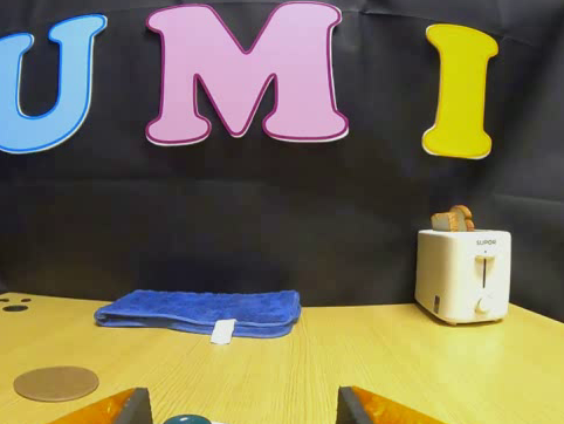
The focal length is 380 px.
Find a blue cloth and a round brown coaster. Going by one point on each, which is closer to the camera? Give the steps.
Blue cloth: pixel (172, 309), depth ≈ 64.2 cm
Round brown coaster: pixel (52, 383), depth ≈ 33.4 cm
Compare the depths: 33.4 < 64.2
Closer to the camera: round brown coaster
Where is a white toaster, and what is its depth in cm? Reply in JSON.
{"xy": [462, 272], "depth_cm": 51.6}
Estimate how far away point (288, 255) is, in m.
0.732
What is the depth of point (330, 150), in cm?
66.9
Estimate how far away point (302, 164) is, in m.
0.680
